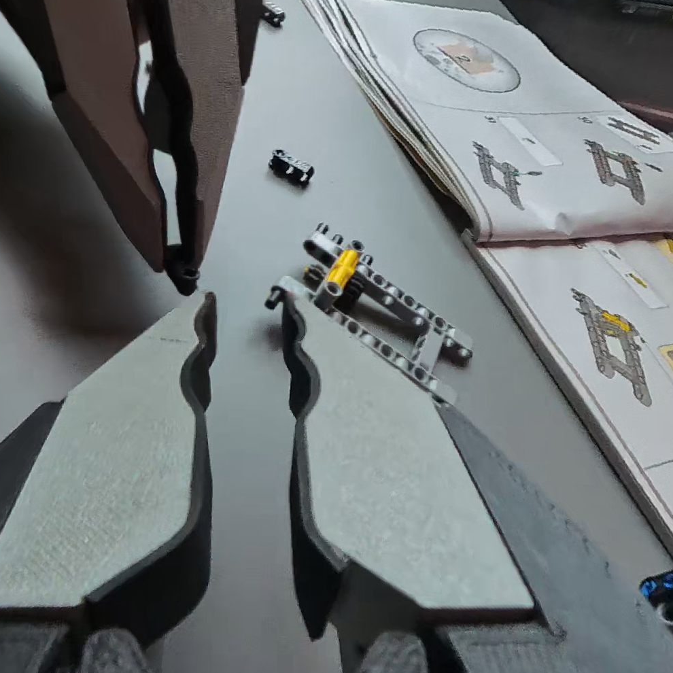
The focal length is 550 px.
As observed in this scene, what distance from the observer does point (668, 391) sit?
282 mm

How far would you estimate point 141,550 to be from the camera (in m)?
0.07

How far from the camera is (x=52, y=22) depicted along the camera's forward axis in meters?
0.15

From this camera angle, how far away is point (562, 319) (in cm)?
28.6

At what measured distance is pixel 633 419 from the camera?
26.2 centimetres

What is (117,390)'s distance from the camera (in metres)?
0.09

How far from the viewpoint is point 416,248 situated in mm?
286

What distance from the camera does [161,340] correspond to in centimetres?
10.8
